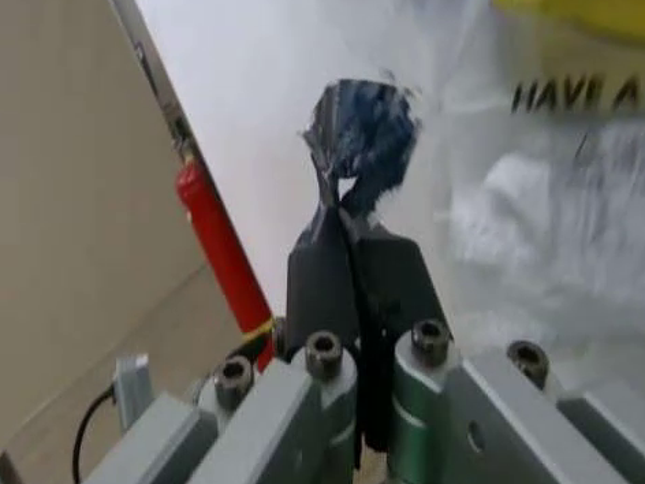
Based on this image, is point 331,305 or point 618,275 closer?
point 331,305

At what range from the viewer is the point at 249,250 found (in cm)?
94.5

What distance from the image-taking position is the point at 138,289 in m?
2.134

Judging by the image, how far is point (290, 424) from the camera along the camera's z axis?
0.236 ft

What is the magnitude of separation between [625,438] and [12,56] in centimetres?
224.2

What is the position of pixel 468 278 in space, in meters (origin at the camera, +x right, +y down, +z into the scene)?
(0.125, 0.023, 0.390)

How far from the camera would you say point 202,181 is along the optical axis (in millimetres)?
959

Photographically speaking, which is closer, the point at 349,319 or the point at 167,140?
the point at 349,319

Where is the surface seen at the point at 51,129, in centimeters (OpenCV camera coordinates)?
(-119.2, -37.1, 186.1)

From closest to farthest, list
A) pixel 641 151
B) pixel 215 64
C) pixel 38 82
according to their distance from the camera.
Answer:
pixel 641 151, pixel 215 64, pixel 38 82

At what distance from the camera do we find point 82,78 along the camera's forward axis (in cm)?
191.6

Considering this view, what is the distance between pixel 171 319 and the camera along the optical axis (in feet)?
6.594

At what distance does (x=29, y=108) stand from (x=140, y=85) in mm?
478

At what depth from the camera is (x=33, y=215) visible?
185.2 centimetres

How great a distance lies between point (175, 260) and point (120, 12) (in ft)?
3.022

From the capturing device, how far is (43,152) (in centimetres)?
185.1

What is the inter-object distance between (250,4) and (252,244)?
403 mm

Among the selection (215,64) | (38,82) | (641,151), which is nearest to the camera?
(641,151)

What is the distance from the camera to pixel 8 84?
1757 millimetres

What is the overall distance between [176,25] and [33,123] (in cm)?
144.1

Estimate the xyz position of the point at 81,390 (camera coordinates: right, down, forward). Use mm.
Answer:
(-1081, 498, 1929)

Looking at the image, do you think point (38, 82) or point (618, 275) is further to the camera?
point (38, 82)

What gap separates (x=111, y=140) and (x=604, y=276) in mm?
2094
